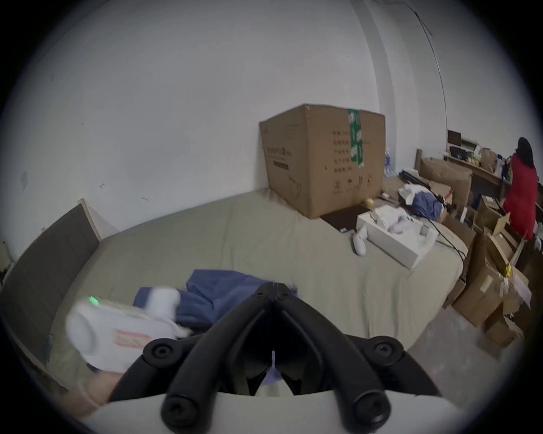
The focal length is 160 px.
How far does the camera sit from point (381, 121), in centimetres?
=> Roughly 62.1 cm from the viewpoint.
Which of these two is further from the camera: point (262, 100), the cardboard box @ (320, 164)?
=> Point (262, 100), by depth.
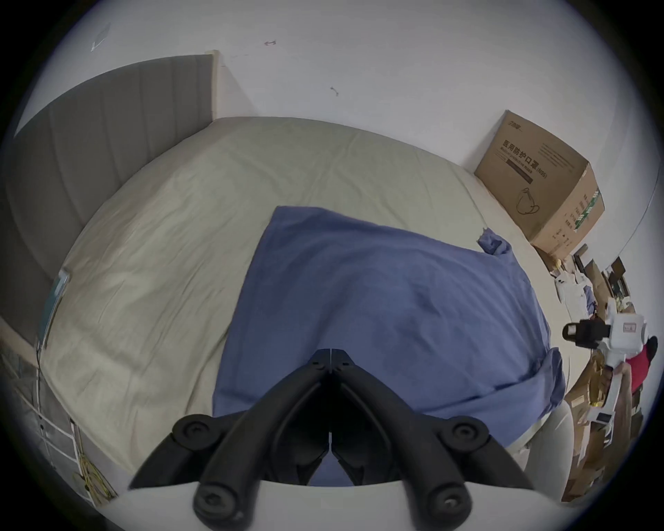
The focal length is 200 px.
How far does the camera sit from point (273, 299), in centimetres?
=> Roughly 21.4 cm from the viewpoint.
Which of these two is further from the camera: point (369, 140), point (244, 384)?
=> Point (369, 140), by depth.
